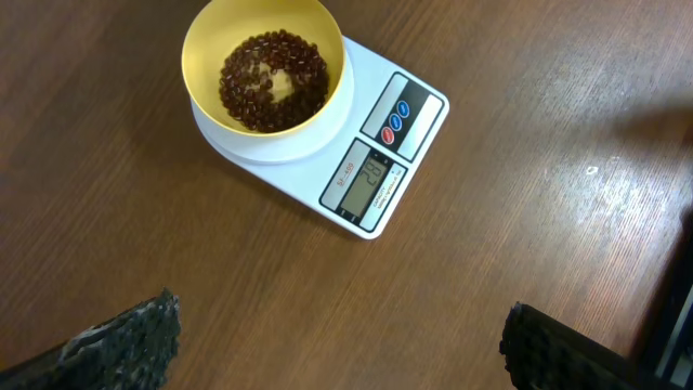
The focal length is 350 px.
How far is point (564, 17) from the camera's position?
1.180 feet

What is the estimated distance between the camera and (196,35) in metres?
0.264

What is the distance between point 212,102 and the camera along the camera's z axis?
11.02 inches

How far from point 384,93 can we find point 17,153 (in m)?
0.351

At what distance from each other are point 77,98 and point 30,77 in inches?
2.02

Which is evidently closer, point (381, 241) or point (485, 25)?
point (381, 241)

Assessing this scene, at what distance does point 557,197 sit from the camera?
0.334 metres

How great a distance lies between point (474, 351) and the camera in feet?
1.029

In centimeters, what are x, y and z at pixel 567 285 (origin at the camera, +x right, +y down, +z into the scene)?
(20.4, 8.3, 32.3)

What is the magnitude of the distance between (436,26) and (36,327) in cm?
47.0

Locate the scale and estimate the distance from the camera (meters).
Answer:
(374,163), 0.315 meters

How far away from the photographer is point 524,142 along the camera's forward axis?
34.0cm

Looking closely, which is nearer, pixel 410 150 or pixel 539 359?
pixel 539 359

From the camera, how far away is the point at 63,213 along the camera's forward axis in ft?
1.062

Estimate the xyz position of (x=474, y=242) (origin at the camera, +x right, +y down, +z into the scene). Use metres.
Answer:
(0.119, 0.043, 0.327)

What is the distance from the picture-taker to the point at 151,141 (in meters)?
0.334

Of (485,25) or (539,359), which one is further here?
(485,25)

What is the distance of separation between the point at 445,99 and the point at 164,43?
282mm
